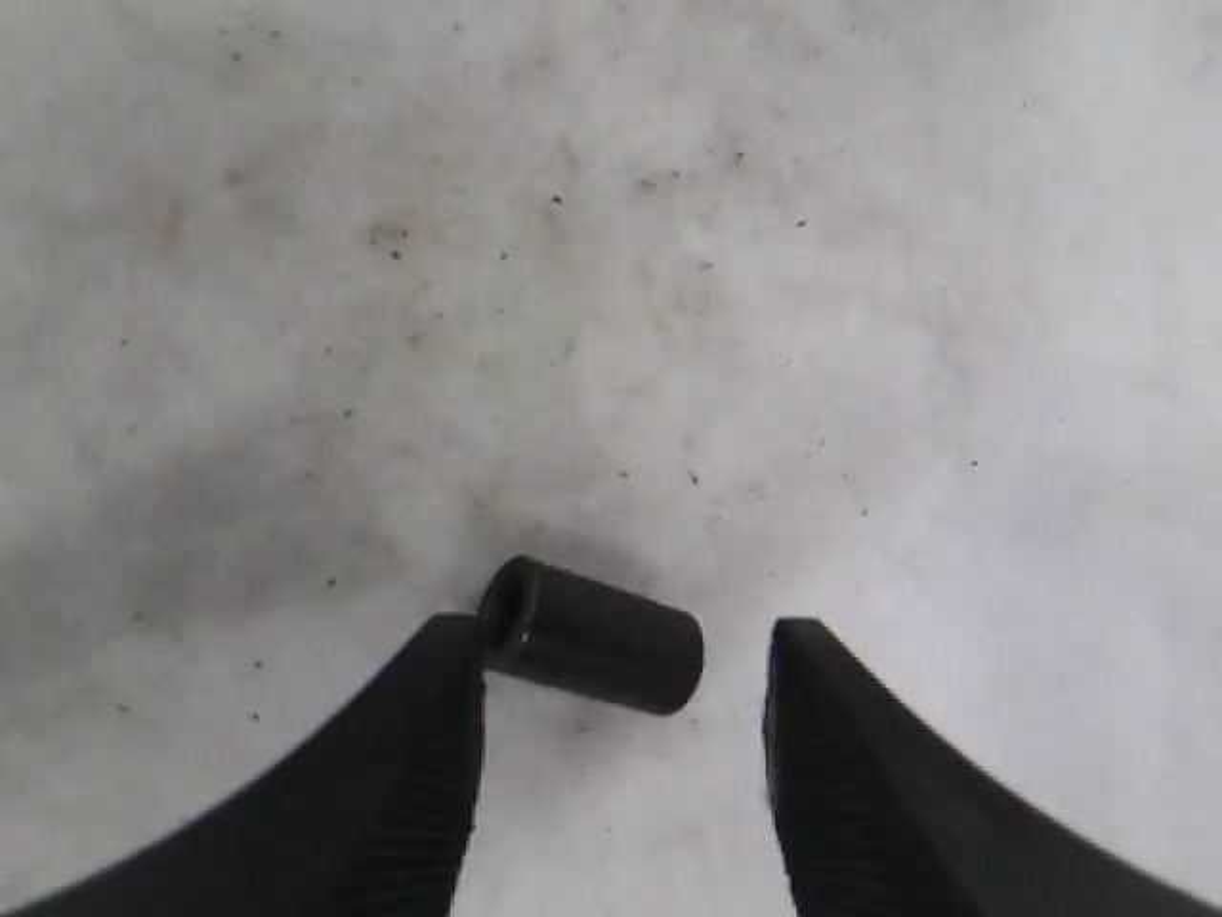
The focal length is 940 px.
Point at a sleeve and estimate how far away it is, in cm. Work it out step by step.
Location: (594, 637)
Edges: (482, 604), (699, 676)
Size in the image = √((699 - 482)² + (676 - 604)²) = 229 px
Physical size ≈ 3.7 cm
Depth = focal length × physical size / size in the image = 940 × 3.7 / 229 = 15.2 cm
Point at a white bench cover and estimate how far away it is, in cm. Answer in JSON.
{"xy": [611, 228], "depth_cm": 16.2}
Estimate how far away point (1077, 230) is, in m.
0.227
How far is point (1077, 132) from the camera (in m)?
0.227
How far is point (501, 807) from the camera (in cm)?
15.2
